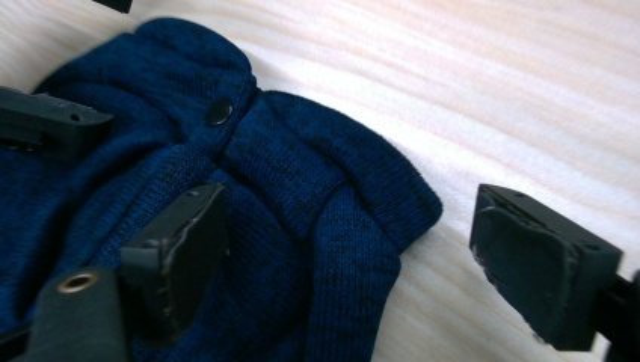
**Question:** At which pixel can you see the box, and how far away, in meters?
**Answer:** Not visible

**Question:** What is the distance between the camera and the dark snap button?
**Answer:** 0.115 m

